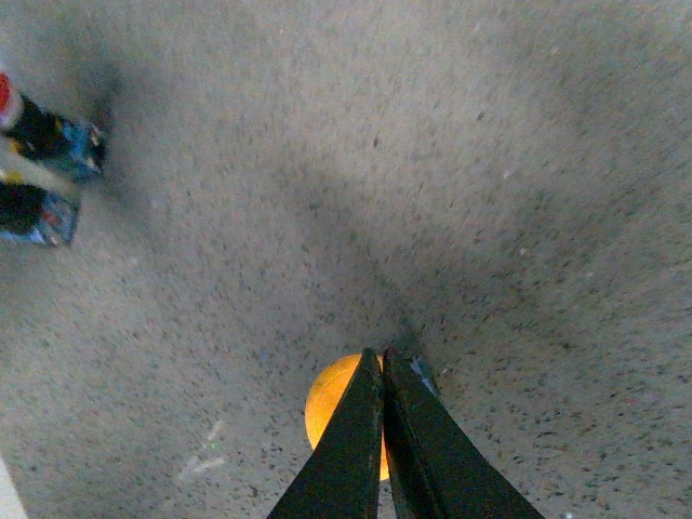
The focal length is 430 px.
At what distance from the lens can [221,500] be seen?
0.21 meters

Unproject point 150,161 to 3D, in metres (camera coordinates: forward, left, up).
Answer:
(0.276, 0.126, 0.066)

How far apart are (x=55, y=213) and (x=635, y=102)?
32.9 cm

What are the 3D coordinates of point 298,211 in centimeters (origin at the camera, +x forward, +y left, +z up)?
(23.6, 2.6, 2.9)

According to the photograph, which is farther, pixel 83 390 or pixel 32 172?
pixel 32 172

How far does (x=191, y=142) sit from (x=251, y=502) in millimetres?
208

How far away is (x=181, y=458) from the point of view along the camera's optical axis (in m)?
0.22

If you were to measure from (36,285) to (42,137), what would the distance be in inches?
3.76

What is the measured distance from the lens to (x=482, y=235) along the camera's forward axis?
0.20 meters

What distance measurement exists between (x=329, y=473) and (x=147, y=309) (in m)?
0.22

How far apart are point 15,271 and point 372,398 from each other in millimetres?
309

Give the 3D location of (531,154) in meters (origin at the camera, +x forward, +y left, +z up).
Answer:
(0.204, -0.088, 0.053)

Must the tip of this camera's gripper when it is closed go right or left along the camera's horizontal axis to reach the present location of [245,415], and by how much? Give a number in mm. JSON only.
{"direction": "left", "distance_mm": 59}

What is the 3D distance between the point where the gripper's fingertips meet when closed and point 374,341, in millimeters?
107

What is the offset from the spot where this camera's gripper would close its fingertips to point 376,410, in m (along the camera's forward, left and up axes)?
(-0.022, 0.002, -0.004)

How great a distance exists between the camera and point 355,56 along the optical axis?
0.25m

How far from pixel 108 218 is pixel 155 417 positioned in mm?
130

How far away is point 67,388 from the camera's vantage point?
25.3cm

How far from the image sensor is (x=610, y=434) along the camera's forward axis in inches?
6.63

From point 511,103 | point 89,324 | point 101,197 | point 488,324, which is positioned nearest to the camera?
point 488,324

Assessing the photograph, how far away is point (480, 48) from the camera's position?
8.85 inches

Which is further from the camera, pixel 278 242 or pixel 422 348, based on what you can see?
pixel 278 242

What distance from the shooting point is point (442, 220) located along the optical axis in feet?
0.69

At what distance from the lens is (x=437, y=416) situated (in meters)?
0.08

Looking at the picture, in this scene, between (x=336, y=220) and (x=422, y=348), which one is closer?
(x=422, y=348)

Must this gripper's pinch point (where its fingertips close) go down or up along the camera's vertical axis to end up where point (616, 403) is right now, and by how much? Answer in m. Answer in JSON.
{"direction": "down", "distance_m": 0.033}

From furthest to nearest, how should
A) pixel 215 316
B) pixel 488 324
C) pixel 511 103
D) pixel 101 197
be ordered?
pixel 101 197 → pixel 215 316 → pixel 511 103 → pixel 488 324
